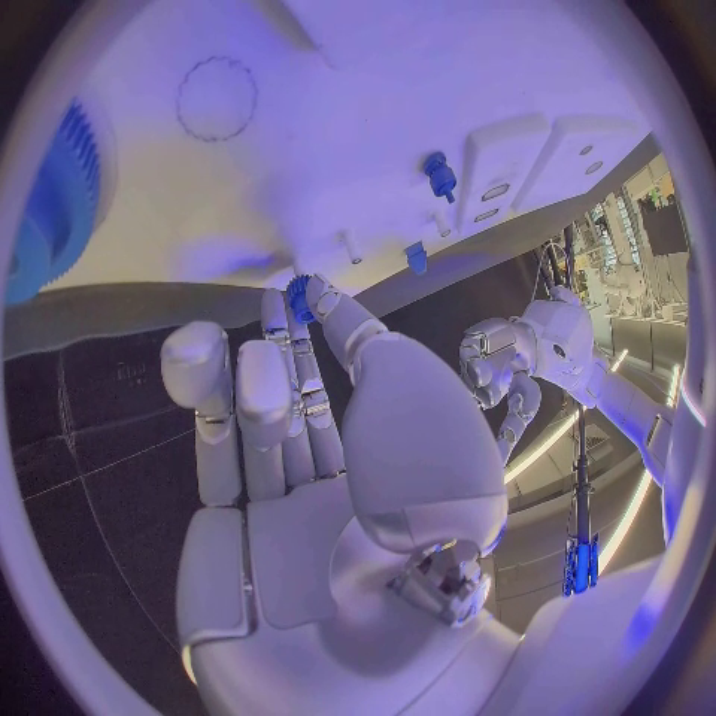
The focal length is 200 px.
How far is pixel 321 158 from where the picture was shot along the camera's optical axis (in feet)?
0.224

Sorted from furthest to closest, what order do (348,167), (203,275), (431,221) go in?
(431,221)
(203,275)
(348,167)

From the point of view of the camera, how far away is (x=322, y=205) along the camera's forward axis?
0.097 meters

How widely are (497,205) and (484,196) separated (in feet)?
0.107

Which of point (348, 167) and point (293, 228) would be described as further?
point (293, 228)

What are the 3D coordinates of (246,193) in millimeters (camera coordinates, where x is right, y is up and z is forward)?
(-44, 56, 68)

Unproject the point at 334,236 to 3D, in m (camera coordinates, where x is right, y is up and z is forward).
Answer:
(-0.011, 0.069, 0.133)

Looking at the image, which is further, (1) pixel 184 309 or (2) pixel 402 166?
(1) pixel 184 309

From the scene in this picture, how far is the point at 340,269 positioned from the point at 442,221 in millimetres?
101

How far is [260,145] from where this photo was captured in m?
0.051

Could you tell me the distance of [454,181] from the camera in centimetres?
8.4

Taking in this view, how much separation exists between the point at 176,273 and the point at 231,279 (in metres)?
0.042

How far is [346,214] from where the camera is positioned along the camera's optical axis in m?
0.112

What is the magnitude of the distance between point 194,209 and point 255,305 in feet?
0.428

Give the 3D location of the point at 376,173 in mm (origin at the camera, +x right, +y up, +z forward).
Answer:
(13, 76, 87)

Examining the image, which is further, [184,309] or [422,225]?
[422,225]

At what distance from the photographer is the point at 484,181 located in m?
0.096

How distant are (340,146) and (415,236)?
0.131 meters

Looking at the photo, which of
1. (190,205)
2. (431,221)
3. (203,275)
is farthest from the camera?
(431,221)

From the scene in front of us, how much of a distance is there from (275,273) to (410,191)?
109 millimetres

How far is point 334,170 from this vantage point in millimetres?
77

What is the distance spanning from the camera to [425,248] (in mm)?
216

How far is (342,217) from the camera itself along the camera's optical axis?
114 millimetres
